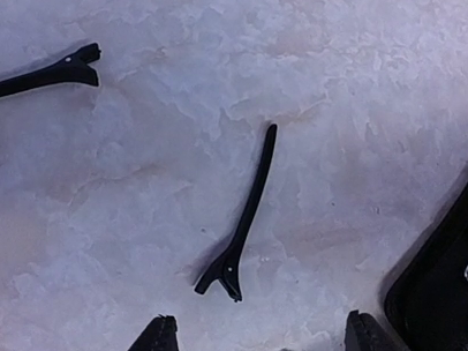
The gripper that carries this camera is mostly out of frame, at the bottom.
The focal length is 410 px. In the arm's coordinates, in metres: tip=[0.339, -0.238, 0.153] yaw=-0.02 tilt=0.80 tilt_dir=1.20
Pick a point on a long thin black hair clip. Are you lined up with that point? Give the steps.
Long thin black hair clip: pixel (73, 68)
Going straight down, the gripper lands at: (180, 286)
Error right in the image ≈ -0.070 m
Error up in the image ≈ 0.123 m
Image right, in the arm's axes = (cos(yaw), sin(yaw)) = (cos(-0.02), sin(-0.02)) = (1.000, -0.020)
Image up, in the arm's axes = (-sin(yaw), cos(yaw)) = (0.020, 1.000)
Move = error right × image right + error up × image up = -0.070 × (1.000, -0.020) + 0.123 × (0.020, 1.000) = (-0.068, 0.124) m
New position = tip + move = (0.339, -0.238) + (-0.068, 0.124) = (0.271, -0.114) m
Distance to move = √((-0.068)² + 0.124²) = 0.141 m
Lined up (within 0.02 m)? 0.141 ≥ 0.02, so no
